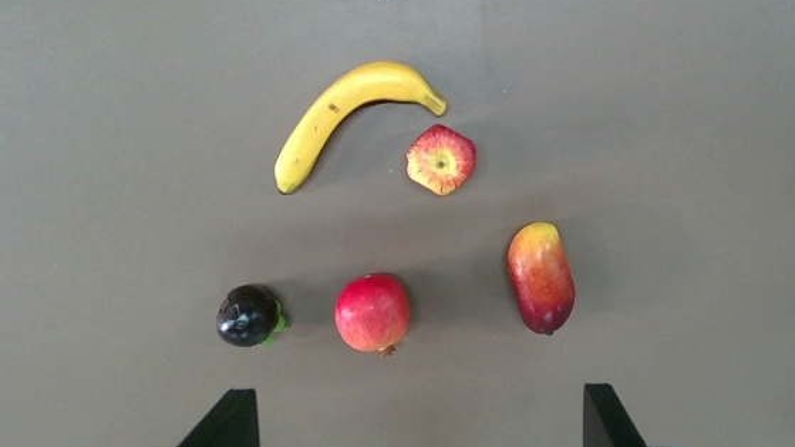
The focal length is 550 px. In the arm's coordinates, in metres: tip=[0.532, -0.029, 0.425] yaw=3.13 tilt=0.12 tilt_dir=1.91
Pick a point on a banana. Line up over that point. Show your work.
Banana: at (330, 108)
Spot straight below the gripper: (431, 176)
Offset right in the image: about -0.096 m
Offset up in the image: about 0.065 m
Image right, in the arm's axes = (cos(yaw), sin(yaw)) = (cos(3.13), sin(3.13)) = (-1.000, 0.012)
Image up, in the arm's axes = (-sin(yaw), cos(yaw)) = (-0.012, -1.000)
Move = offset right * image right + offset up * image up = -0.096 * (-1.000, 0.012) + 0.065 * (-0.012, -1.000) = (0.095, -0.066) m
Goal = tip + move = (0.532, -0.029) + (0.095, -0.066) = (0.627, -0.095) m
Length of the move = sqrt(0.095^2 + (-0.066)^2) = 0.116 m
Lined up to begin with (within 0.02 m)? 0.116 >= 0.02, so no
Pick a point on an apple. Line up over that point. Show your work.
Apple: at (441, 160)
Spot straight below the gripper: (431, 176)
Offset right in the image: about 0.010 m
Offset up in the image: about 0.015 m
Image right, in the arm's axes = (cos(yaw), sin(yaw)) = (cos(3.13), sin(3.13)) = (-1.000, 0.012)
Image up, in the arm's axes = (-sin(yaw), cos(yaw)) = (-0.012, -1.000)
Move = offset right * image right + offset up * image up = 0.010 * (-1.000, 0.012) + 0.015 * (-0.012, -1.000) = (-0.010, -0.015) m
Goal = tip + move = (0.532, -0.029) + (-0.010, -0.015) = (0.522, -0.044) m
Length of the move = sqrt((-0.010)^2 + (-0.015)^2) = 0.018 m
Lined up to begin with (within 0.02 m)? 0.018 < 0.02, so yes
